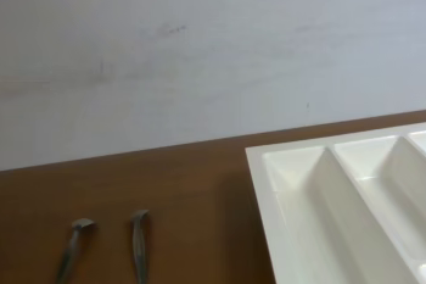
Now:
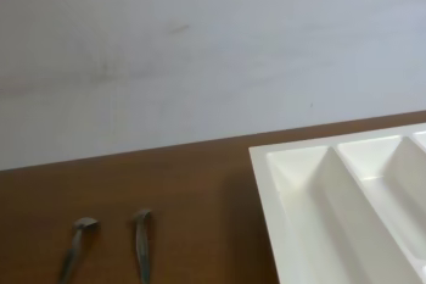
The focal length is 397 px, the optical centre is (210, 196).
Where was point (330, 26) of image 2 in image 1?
[326, 26]
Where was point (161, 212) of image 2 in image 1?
[158, 213]
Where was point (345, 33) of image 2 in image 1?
[341, 33]
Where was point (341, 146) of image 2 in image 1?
[337, 147]
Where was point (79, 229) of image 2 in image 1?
[76, 230]
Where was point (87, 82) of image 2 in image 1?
[83, 83]
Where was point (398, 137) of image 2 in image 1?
[394, 137]
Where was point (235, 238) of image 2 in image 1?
[232, 238]
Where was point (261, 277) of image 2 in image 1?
[257, 277]
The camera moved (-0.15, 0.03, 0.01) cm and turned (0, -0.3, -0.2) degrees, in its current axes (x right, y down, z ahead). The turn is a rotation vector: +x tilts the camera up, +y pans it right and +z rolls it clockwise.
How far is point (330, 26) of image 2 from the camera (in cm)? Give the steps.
Match in image 1: (326, 26)
Lens distortion: small
Without the rotation = (326, 26) rotated by (0, 0.3, 0.2) degrees = (329, 26)
Shift in x = 329 - 330 = -1 px, too small to triangulate
Depth: about 55.3 cm
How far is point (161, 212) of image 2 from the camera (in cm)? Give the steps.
Match in image 1: (158, 213)
Lens distortion: small
Without the rotation = (158, 213) rotated by (0, 0.3, 0.2) degrees = (160, 213)
Shift in x = 160 - 161 = -1 px, too small to triangulate
Depth: about 46.7 cm
